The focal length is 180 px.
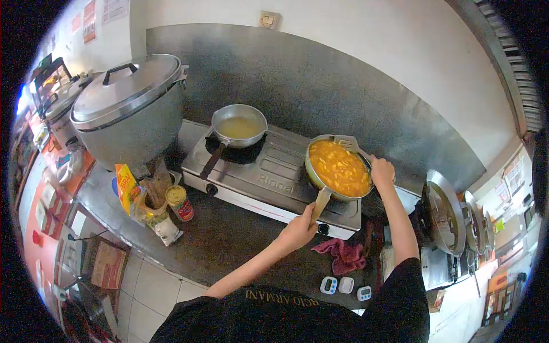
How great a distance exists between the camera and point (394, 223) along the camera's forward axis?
0.368 m

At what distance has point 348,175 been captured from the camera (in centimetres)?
60.7

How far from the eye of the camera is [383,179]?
0.454m

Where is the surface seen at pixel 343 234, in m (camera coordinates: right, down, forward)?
(0.255, 0.245, 0.624)

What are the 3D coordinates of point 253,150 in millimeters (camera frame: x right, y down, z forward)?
(-91, -81, 648)

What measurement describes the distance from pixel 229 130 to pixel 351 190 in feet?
1.665

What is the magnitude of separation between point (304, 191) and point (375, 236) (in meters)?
0.395

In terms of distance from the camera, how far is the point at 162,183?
48.2cm

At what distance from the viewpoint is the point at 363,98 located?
71.3cm

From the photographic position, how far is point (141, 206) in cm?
46.3

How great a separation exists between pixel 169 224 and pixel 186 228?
0.248ft

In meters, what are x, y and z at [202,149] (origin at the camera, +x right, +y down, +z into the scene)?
(-0.293, -0.089, 0.629)

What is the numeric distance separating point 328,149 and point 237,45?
2.060 feet

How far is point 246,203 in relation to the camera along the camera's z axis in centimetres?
59.6

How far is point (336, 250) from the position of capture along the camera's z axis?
1.991 feet

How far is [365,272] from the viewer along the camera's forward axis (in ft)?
1.885
